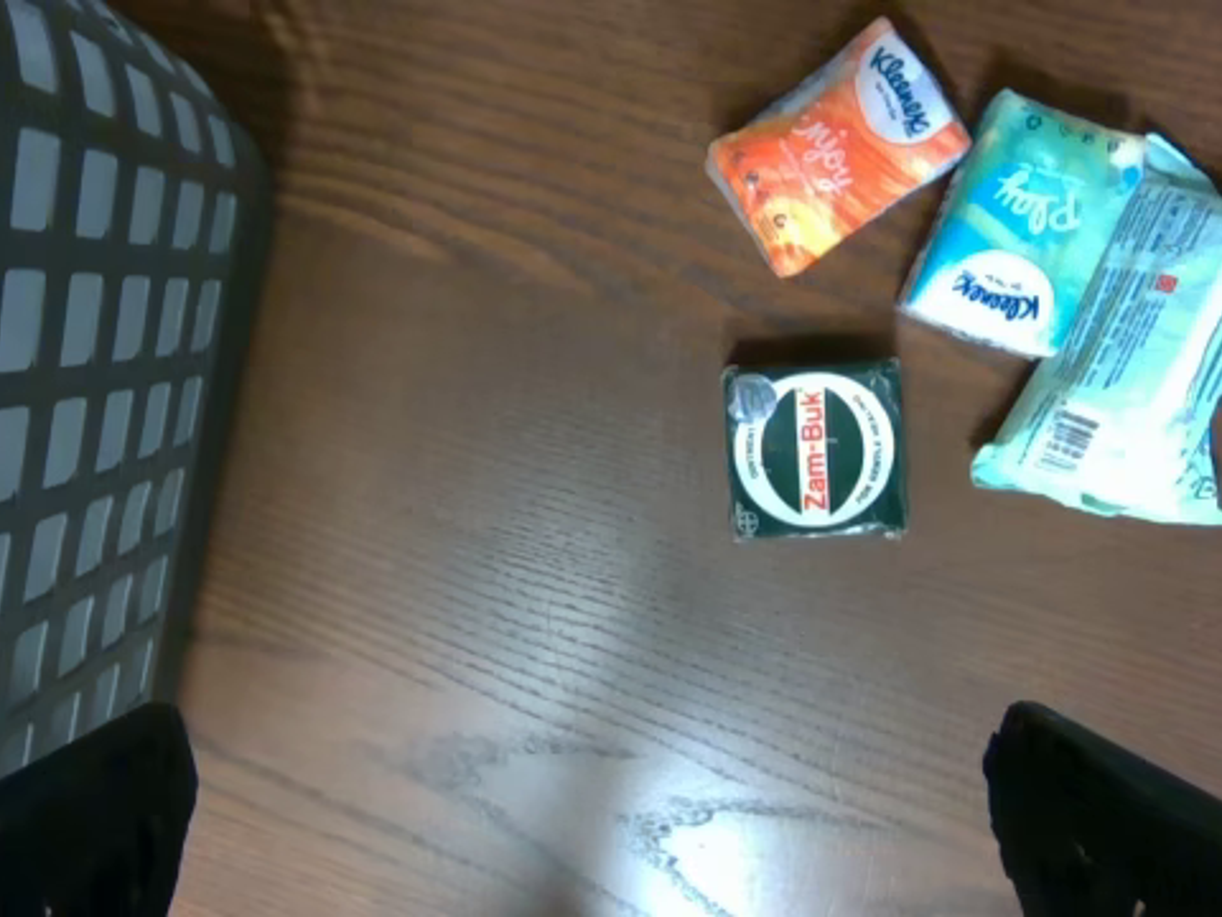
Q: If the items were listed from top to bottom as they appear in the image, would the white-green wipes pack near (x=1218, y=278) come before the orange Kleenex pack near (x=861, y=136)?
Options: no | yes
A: no
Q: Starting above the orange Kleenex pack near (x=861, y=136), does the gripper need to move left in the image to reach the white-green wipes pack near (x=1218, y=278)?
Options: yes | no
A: no
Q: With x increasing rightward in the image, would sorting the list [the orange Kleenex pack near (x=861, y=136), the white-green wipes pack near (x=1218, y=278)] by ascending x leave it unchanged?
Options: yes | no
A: yes
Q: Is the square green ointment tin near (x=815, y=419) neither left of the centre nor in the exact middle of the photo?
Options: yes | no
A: yes
